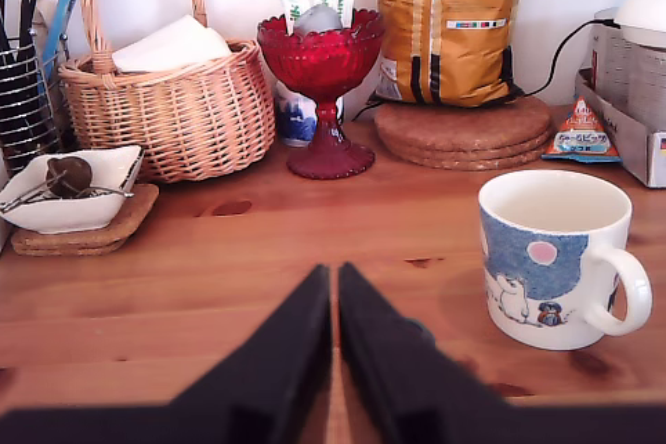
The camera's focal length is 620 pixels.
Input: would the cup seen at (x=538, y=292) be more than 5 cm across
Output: yes
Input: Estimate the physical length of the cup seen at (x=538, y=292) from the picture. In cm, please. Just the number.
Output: 11.0
